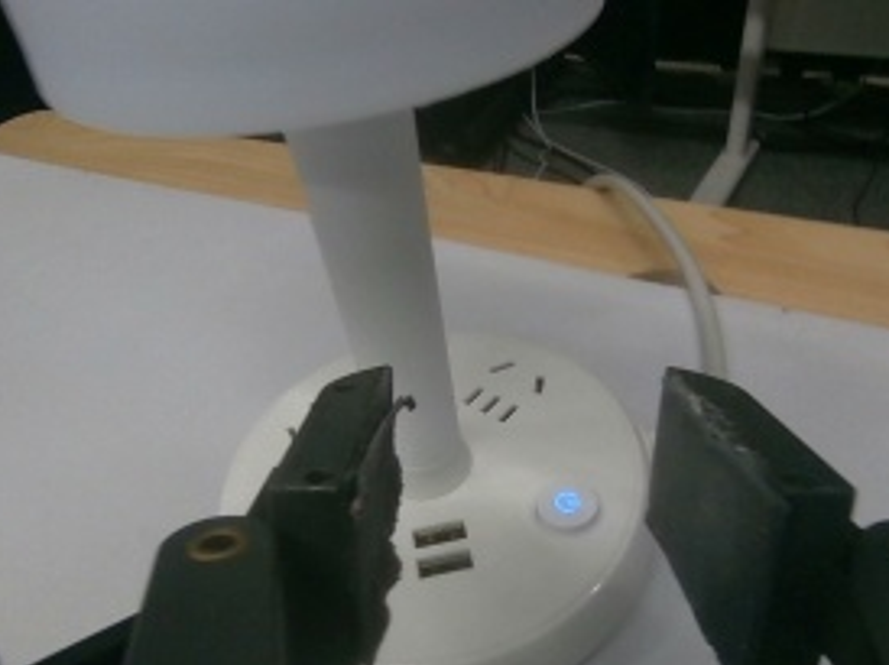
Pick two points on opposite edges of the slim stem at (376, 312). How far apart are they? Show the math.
True span ≈ 2.1 cm
Endpoints: (341, 320), (439, 299)
Apparent span = √((439 − 341)² + (320 − 299)²) = 100 px
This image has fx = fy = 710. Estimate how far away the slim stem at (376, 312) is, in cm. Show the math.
Depth = focal length × true span / apparent span = 710 × 2.1 / 100 = 14.9 cm
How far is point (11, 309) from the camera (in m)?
0.328
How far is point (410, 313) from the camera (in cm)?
14.8
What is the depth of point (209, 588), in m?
0.063
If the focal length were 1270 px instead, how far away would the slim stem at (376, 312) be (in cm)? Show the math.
Depth = focal length × true span / apparent span = 1270 × 2.1 / 100 = 26.7 cm
